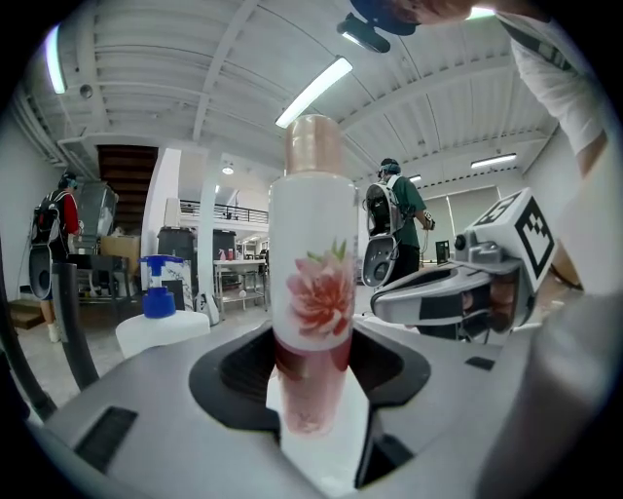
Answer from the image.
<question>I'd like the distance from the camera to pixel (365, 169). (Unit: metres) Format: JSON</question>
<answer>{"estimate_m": 3.34}</answer>
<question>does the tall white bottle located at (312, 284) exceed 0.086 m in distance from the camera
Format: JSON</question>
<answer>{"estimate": false}</answer>
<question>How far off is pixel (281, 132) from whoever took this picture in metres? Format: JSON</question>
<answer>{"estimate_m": 2.15}</answer>
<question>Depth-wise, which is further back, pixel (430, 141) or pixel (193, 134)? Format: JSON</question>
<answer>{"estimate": "pixel (430, 141)"}</answer>
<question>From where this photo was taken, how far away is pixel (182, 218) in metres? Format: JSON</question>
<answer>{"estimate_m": 6.14}</answer>
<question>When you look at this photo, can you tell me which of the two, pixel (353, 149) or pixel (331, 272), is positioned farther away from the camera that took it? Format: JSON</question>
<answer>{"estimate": "pixel (353, 149)"}</answer>
